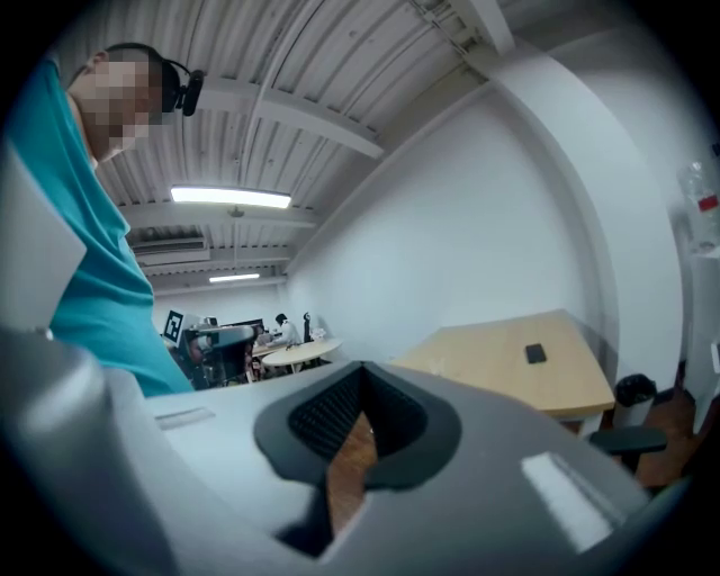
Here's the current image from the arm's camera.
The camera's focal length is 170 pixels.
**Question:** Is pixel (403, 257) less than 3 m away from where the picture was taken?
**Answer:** Yes.

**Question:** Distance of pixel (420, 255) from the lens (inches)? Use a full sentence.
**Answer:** Pixel (420, 255) sits 61.1 in from the camera.

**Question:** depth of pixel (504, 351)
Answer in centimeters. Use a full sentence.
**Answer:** The camera sees pixel (504, 351) at a depth of 62.9 cm.

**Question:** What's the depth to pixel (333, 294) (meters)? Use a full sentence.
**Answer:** Pixel (333, 294) lies at roughly 2.816 m from the camera.

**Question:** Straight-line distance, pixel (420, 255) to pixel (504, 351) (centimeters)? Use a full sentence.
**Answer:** The distance from pixel (420, 255) to pixel (504, 351) is 110.1 cm.

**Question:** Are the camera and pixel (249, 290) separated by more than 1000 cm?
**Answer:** No.

